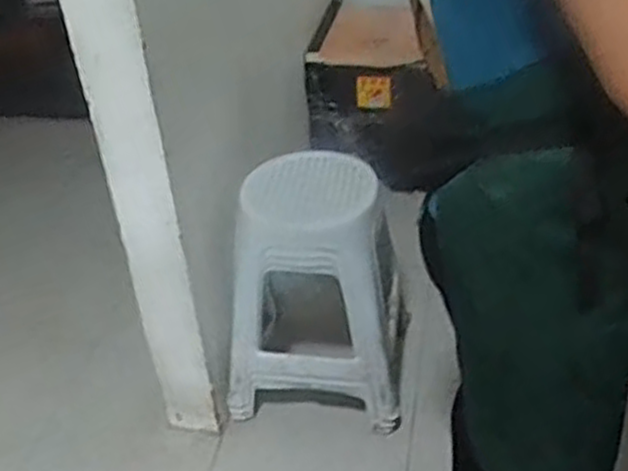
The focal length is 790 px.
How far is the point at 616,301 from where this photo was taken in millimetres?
823

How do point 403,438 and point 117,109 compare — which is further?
point 403,438

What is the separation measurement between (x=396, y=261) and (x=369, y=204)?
0.303m

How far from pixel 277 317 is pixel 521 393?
3.663 feet

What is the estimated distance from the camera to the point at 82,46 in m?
1.193

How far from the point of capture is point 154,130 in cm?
126.3

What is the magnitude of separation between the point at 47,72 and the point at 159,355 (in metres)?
1.163

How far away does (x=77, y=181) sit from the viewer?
7.517ft

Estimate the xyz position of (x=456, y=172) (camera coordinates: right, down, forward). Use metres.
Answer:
(0.147, -0.065, 0.818)

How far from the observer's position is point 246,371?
162.9cm

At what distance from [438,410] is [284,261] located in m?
0.506

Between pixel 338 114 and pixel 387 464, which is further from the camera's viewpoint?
pixel 338 114

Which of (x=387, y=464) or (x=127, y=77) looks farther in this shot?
(x=387, y=464)

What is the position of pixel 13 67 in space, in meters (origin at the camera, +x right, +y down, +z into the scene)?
(-0.896, -0.501, 2.318)

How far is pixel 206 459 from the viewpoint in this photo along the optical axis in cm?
162.5

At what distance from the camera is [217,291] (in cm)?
157.6

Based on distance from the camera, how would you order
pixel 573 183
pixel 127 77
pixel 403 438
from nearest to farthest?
pixel 573 183 < pixel 127 77 < pixel 403 438

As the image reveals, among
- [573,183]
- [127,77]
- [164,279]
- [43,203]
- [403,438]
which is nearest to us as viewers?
[573,183]

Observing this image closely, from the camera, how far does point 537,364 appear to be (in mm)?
823

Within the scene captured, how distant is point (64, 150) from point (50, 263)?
0.358 meters

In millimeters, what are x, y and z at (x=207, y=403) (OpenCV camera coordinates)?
(-219, 346, 1619)

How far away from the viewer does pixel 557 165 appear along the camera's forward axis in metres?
0.764

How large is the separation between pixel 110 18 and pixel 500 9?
65.9cm
